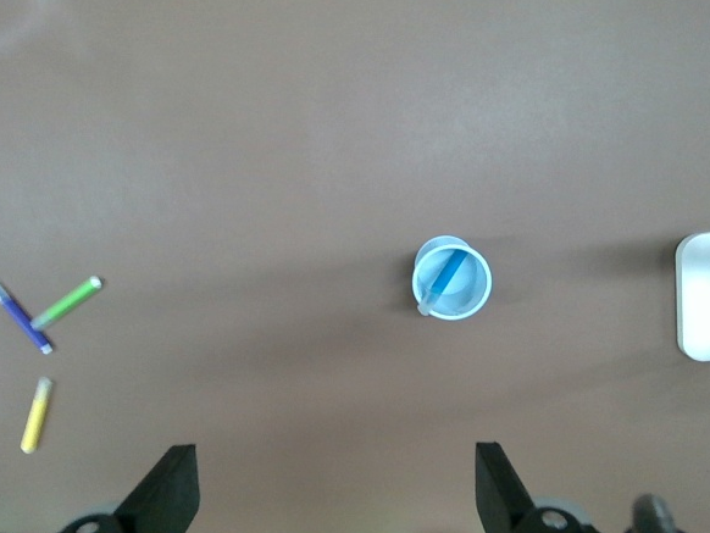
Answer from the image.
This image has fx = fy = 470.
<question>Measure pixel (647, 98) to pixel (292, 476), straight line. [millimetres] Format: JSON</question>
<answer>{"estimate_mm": 715}</answer>
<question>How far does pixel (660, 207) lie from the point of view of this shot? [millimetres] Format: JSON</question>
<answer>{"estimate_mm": 588}</answer>
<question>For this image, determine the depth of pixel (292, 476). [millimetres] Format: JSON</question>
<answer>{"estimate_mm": 721}</answer>
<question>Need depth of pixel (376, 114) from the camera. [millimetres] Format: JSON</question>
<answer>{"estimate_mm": 613}</answer>
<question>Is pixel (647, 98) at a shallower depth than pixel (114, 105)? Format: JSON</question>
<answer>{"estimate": true}</answer>
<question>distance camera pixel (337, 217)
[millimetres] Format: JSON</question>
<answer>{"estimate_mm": 642}</answer>
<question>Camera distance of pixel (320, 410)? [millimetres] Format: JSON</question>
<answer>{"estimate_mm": 695}</answer>
